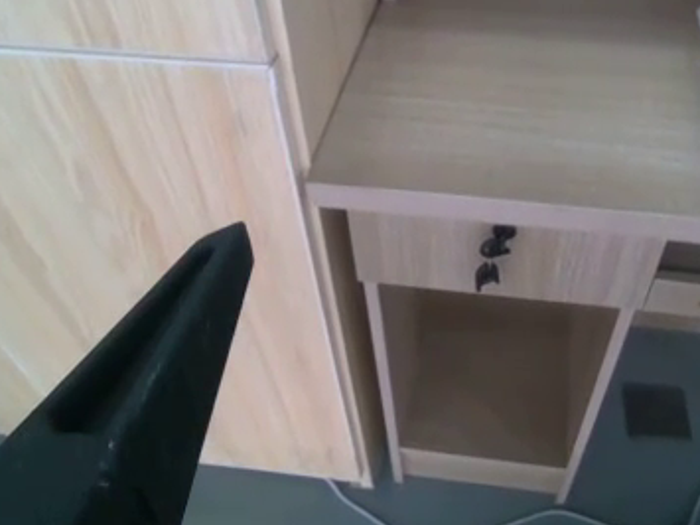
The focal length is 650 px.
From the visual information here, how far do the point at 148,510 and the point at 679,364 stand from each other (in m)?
1.070

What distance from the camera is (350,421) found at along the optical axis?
0.768m

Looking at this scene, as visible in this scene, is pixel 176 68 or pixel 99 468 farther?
pixel 176 68

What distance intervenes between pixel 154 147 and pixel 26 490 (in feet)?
1.513

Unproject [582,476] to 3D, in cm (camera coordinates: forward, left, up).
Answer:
(90.6, -34.2, -31.6)

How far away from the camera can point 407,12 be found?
654 millimetres

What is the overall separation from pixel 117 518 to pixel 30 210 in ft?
1.855

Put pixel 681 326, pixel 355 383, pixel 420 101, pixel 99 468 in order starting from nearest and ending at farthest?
pixel 99 468, pixel 420 101, pixel 355 383, pixel 681 326

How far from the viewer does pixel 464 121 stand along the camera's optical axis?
0.544m

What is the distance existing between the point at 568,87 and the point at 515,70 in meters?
0.053

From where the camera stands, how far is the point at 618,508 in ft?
2.866

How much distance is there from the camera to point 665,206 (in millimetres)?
466

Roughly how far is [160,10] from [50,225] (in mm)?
253

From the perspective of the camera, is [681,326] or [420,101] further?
[681,326]

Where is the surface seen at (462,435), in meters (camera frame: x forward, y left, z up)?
(0.867, -0.155, -0.238)

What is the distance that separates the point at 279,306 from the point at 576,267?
10.93 inches

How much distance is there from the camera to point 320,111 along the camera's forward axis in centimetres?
53.2

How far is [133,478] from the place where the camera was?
0.282 feet

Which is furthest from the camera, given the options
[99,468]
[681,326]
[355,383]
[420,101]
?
[681,326]

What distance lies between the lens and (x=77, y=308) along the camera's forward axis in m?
0.681

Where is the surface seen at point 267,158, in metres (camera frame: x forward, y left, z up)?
(0.499, 0.061, 0.077)

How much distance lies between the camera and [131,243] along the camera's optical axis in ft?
1.958

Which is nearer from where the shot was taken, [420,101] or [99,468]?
[99,468]
